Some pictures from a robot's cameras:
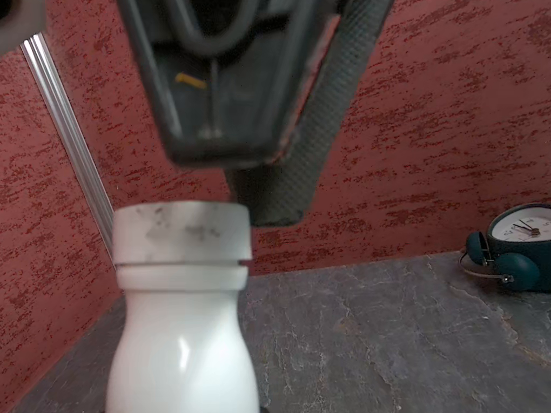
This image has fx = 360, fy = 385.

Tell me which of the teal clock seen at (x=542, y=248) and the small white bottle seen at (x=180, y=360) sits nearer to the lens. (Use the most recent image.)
small white bottle
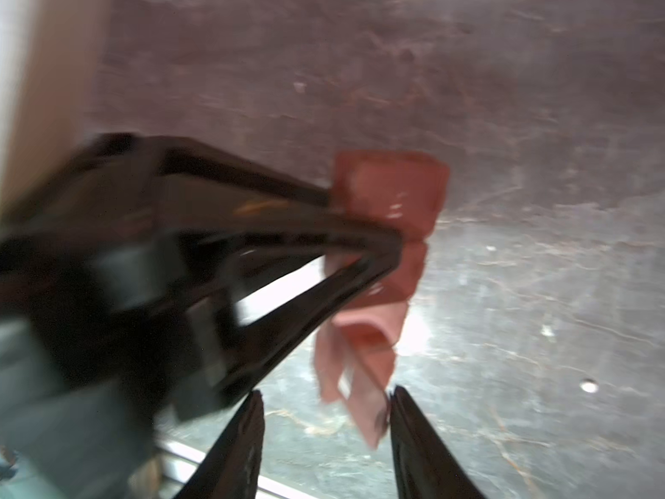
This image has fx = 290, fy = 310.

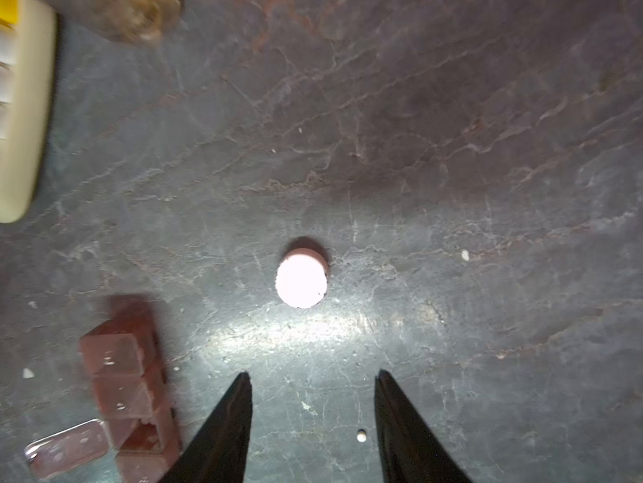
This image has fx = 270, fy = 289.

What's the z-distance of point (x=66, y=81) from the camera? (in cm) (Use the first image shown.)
65.2
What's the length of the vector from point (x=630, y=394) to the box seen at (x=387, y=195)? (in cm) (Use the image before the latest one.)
21.5
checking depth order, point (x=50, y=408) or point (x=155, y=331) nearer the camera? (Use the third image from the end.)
point (x=155, y=331)
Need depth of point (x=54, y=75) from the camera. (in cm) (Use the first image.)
63.7
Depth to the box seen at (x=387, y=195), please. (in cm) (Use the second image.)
9.9
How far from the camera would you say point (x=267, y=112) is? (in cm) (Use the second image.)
17.5
